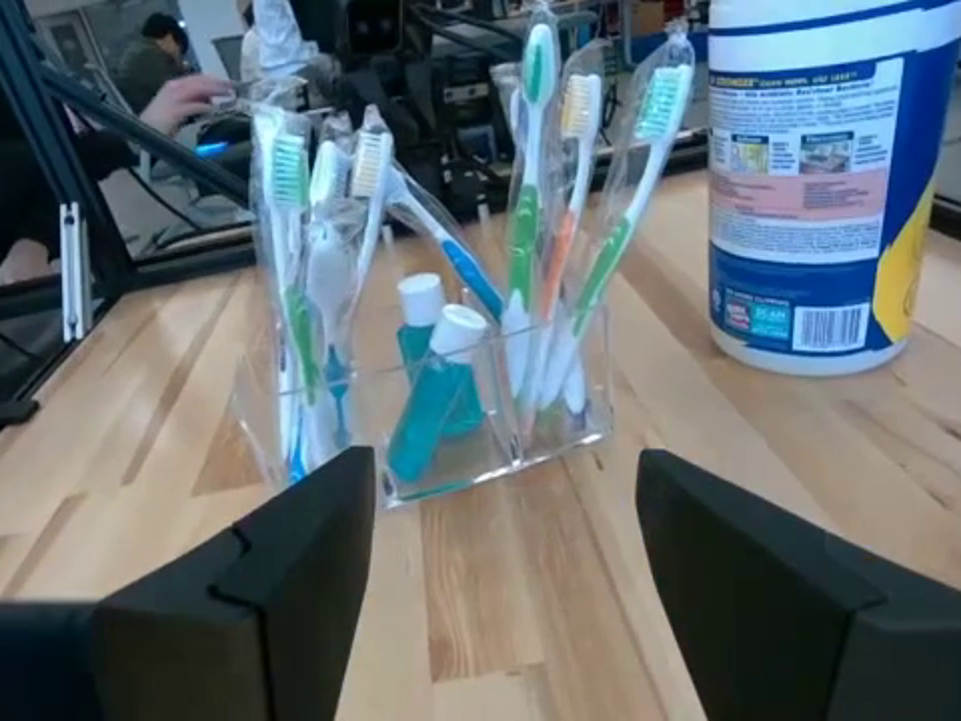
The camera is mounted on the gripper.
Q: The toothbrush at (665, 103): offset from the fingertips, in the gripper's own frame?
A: Right 8.4 centimeters, up 6.2 centimeters, forward 20.2 centimeters.
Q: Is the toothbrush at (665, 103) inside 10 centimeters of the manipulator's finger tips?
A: No.
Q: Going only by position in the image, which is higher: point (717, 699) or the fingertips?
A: The fingertips.
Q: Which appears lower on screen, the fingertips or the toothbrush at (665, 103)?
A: The fingertips.
